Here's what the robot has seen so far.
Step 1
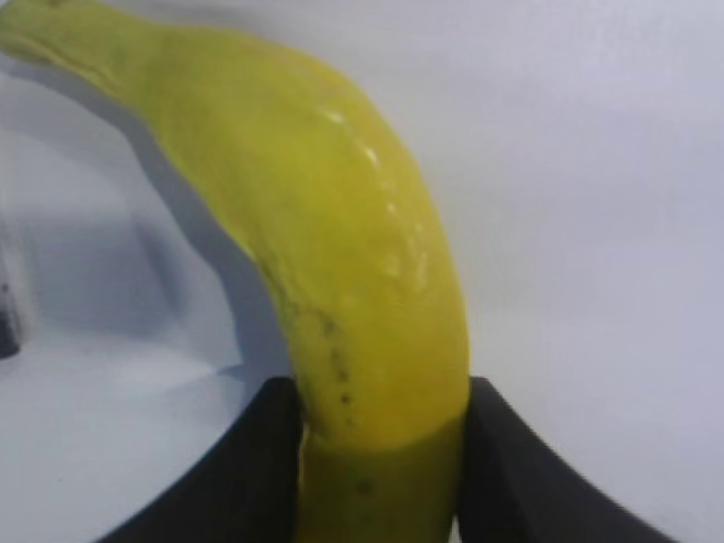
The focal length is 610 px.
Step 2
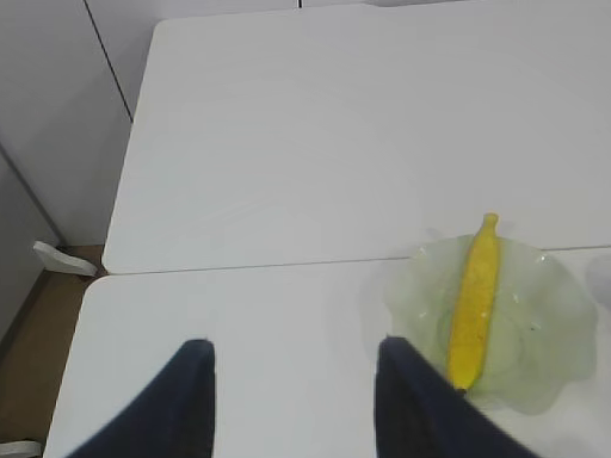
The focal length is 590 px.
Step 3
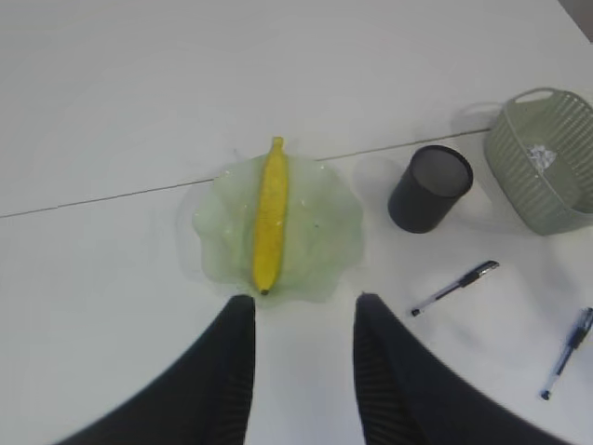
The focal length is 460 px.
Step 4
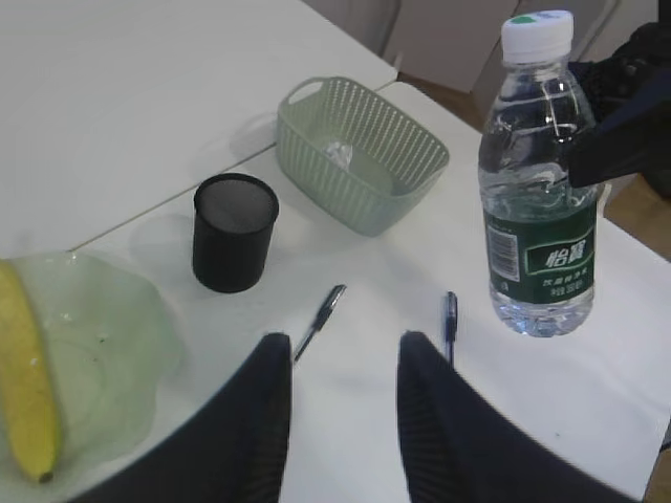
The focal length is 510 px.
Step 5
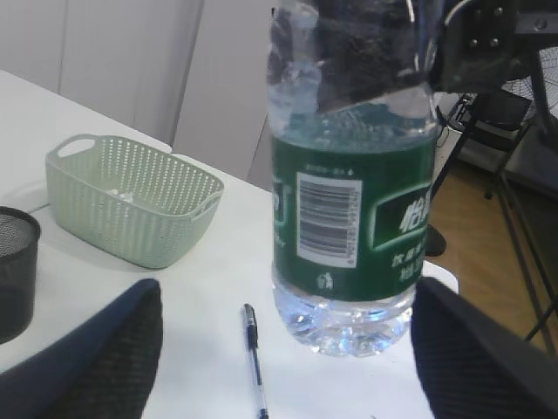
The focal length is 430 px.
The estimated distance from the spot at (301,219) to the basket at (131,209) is 35cm.
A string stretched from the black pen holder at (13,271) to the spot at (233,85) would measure 155cm.
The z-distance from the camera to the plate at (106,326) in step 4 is 49cm.
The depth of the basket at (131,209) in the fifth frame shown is 49cm.
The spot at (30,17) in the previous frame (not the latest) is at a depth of 76cm.
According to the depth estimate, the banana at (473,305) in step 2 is 66cm from the camera.
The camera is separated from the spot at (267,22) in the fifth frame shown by 168cm.
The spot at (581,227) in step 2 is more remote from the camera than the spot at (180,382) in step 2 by 67cm.
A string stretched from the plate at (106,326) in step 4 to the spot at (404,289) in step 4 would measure 33cm.
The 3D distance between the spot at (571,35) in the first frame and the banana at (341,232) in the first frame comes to 7cm.
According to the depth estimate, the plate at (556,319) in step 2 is 66cm from the camera.
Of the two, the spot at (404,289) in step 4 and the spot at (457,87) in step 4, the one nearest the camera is the spot at (404,289) in step 4.
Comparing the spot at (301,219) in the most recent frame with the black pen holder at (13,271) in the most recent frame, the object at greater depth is the black pen holder at (13,271) in the most recent frame.
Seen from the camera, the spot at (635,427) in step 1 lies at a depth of 14cm.
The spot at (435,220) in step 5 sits 283cm from the camera.
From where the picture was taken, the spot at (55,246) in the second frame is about 168cm away.
